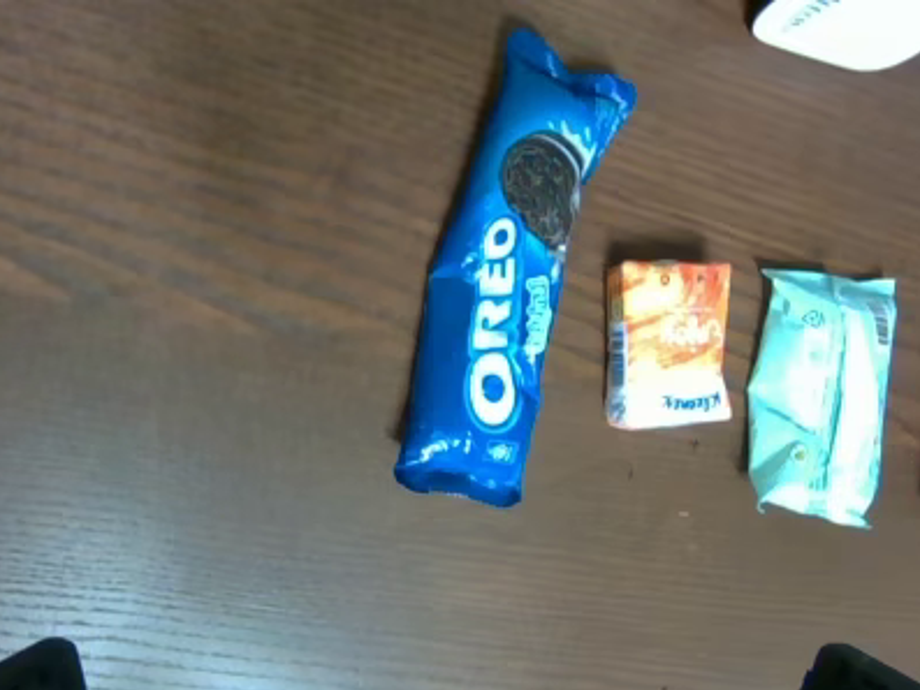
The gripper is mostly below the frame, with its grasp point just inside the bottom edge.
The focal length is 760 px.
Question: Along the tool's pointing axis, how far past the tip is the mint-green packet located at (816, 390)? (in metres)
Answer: 0.259 m

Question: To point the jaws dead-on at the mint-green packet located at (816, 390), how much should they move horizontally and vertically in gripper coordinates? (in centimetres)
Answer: right by 18.1 cm, down by 7.4 cm

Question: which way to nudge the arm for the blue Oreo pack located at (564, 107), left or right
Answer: right

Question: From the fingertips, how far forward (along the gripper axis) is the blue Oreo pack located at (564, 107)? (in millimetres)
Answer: 264 mm

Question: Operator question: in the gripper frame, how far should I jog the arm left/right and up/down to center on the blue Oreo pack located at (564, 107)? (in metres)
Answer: right by 0.051 m, up by 0.051 m

